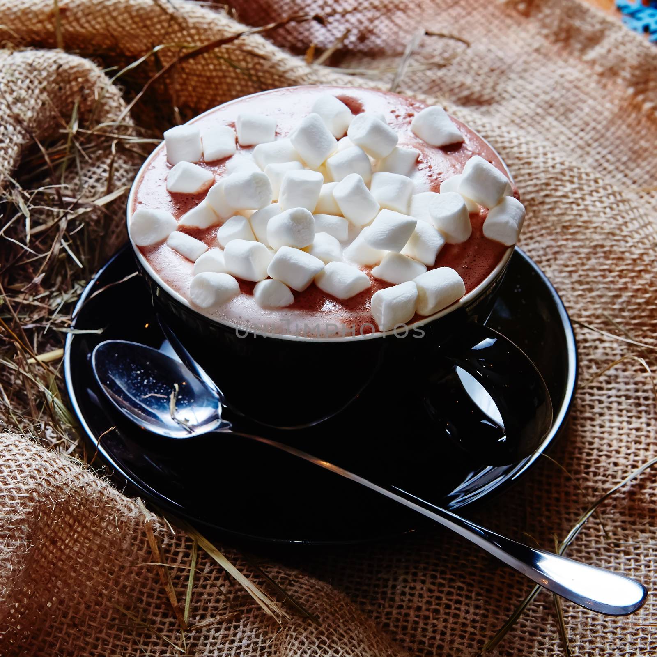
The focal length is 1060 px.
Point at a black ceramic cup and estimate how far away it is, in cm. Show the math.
Location: (374, 364)
Opposite edges: (167, 328), (548, 397)
Size in the image = √((548 − 167)² + (397 − 328)²) = 387 px
Real size ≈ 10.2 cm
Distance = focal length × real size / size in the image = 1060 × 10.2 / 387 = 27.9 cm
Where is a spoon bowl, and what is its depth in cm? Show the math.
Location: (156, 391)
Opposite edges: (93, 353), (226, 428)
Size in the image = √((226 − 93)² + (428 − 353)²) = 153 px
Real size ≈ 4.6 cm
Distance = focal length × real size / size in the image = 1060 × 4.6 / 153 = 31.9 cm
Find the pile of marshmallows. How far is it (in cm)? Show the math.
Location: (327, 209)
Opposite edges: (140, 209), (521, 215)
Size in the image = √((521 − 140)² + (215 − 209)²) = 381 px
Real size ≈ 10.1 cm
Distance = focal length × real size / size in the image = 1060 × 10.1 / 381 = 28.1 cm
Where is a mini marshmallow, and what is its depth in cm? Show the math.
Location: (294, 267)
Opposite edges: (269, 263), (320, 271)
Size in the image = √((320 − 269)² + (271 − 263)²) = 52 px
Real size ≈ 1.3 cm
Distance = focal length × real size / size in the image = 1060 × 1.3 / 52 = 26.5 cm
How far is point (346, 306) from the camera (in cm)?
27.1
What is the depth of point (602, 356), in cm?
35.9
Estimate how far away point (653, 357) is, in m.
0.358
